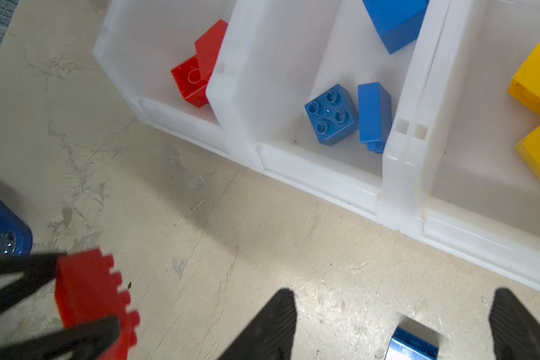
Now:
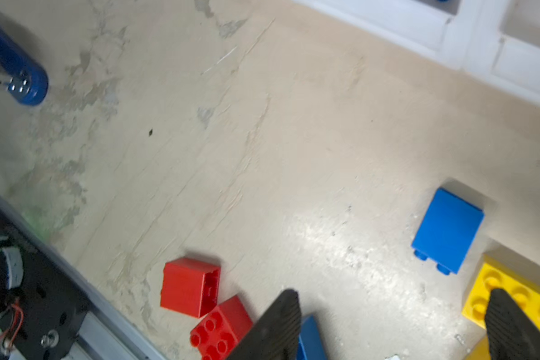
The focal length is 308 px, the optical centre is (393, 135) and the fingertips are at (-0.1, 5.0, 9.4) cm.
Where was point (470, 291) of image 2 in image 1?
out of view
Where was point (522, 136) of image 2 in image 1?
[465, 273]
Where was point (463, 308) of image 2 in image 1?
out of view
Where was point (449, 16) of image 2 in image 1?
[379, 191]
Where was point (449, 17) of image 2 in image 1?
[378, 192]
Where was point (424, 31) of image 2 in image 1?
[361, 199]
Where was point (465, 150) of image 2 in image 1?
[416, 288]
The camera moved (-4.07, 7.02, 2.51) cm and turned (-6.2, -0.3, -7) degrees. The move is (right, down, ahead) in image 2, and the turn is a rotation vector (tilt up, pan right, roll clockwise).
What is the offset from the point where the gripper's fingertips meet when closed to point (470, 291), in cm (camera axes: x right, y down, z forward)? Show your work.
Match in image 1: out of view, so can't triangulate
Estimated depth ≈ 19.7 cm
Right of the camera ≈ 4.9 cm
Down from the camera ≈ 9.3 cm
From the fingertips = (right, down, depth) − fingertips = (4.9, 9.3, 19.7) − (-0.1, 5.0, 9.4) = (5.0, 4.3, 10.3) cm
Is that point where the fingertips would close? no
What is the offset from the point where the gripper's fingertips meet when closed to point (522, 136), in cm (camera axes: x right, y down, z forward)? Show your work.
Match in image 1: (465, 273)
Lens distortion: small, but non-square pixels can throw off triangulation
Estimated depth ≈ 19.5 cm
Right of the camera = (x − centre x) × depth / focal length = (522 − 393) × 19.5 / 308 = 8.2 cm
Down from the camera = (y − centre y) × depth / focal length = (136 − 135) × 19.5 / 308 = 0.1 cm
From the fingertips = (right, down, depth) − fingertips = (8.2, 0.1, 19.5) − (-0.1, 5.0, 9.4) = (8.3, -4.9, 10.1) cm
Is that point where the fingertips would close? no
